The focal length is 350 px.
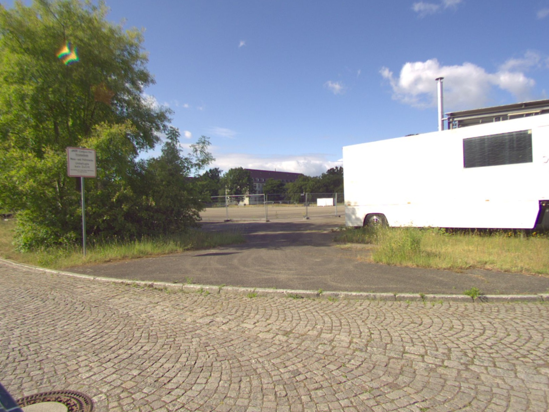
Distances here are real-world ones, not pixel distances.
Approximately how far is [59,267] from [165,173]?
633cm

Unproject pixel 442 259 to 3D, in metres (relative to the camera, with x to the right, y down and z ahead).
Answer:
(3.67, 1.14, 7.79)

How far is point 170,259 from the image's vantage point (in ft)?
30.6

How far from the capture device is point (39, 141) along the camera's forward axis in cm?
1076

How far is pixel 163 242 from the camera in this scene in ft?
36.3

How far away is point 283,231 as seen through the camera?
18677mm

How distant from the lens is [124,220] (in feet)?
39.4

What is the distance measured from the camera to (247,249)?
11208 millimetres

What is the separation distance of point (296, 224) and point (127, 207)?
47.1ft

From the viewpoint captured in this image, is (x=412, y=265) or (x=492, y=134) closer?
(x=412, y=265)

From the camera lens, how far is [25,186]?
9.60 m

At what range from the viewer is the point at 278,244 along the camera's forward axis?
1257 centimetres

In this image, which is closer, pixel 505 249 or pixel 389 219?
pixel 505 249

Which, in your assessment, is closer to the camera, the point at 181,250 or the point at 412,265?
the point at 412,265

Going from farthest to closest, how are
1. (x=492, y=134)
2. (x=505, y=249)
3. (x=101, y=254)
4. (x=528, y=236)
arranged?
(x=492, y=134)
(x=528, y=236)
(x=101, y=254)
(x=505, y=249)

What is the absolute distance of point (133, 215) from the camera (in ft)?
39.1

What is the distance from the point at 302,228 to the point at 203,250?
10021 mm

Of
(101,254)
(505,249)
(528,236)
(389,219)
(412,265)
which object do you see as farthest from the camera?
(389,219)

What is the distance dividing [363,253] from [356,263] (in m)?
1.79

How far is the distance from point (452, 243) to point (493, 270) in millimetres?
3352

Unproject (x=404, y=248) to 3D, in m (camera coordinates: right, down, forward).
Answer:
(2.95, 0.94, 8.02)

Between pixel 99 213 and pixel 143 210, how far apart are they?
1436mm

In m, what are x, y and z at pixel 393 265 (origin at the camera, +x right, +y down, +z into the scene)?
(2.61, 1.28, 7.82)
